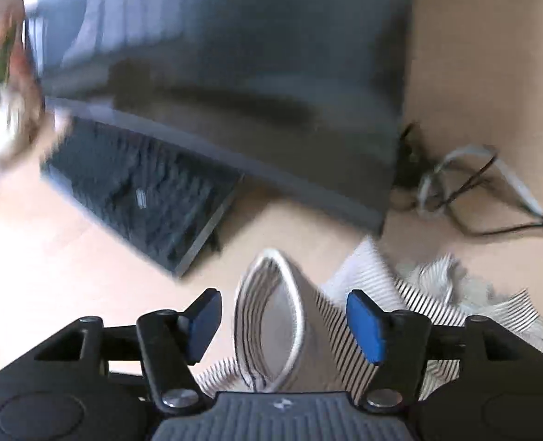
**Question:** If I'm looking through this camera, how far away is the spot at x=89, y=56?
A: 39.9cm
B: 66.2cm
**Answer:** A

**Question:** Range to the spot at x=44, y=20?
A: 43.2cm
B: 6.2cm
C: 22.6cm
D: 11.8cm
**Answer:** A

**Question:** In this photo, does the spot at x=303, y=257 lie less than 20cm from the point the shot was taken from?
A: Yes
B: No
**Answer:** B

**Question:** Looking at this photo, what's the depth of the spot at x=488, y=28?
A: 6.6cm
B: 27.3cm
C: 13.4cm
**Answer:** B

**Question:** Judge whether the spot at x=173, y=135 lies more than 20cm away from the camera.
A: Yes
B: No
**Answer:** A

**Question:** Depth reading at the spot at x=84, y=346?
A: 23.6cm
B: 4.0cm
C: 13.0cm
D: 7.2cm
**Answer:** D

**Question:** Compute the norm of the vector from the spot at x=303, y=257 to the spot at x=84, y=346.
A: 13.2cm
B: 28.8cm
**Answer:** B

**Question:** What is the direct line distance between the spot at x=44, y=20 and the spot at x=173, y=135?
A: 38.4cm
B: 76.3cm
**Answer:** A

